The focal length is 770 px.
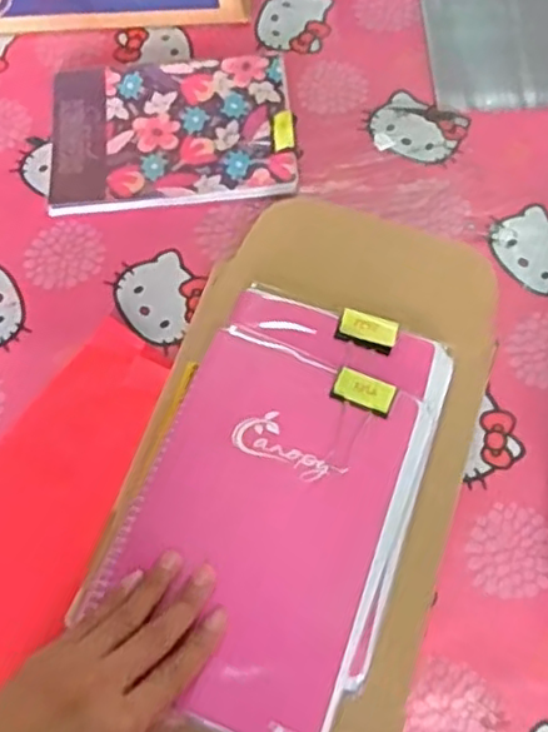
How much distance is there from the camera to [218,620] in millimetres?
470

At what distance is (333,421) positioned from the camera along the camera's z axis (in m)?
0.511

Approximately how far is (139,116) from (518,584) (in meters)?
0.505

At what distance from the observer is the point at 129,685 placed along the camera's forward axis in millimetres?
435

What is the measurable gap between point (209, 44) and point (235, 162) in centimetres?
15.5

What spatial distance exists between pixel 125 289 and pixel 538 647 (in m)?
0.410

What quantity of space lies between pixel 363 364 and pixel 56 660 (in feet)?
0.815

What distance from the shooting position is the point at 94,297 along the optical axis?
65.0 centimetres

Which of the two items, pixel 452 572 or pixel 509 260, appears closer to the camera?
pixel 452 572

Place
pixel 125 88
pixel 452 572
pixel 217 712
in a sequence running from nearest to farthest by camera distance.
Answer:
pixel 217 712 < pixel 452 572 < pixel 125 88

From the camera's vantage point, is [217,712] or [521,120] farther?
[521,120]

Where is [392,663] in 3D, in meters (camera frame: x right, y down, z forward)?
(0.070, 0.171, 0.481)

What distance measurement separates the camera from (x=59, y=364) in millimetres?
635

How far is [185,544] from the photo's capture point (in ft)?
1.610

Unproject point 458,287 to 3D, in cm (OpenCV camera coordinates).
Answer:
(13.2, -5.8, 54.7)

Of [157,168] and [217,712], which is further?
[157,168]

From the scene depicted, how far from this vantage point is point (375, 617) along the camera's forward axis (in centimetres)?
48.4

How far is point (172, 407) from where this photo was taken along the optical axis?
0.527 metres

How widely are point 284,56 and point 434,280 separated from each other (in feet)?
1.027

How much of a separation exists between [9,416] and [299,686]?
31.0 cm

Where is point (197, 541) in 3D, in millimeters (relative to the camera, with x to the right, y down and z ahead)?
(-46, 104, 492)

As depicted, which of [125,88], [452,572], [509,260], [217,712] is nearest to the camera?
[217,712]

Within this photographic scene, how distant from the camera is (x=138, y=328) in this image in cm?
63.8
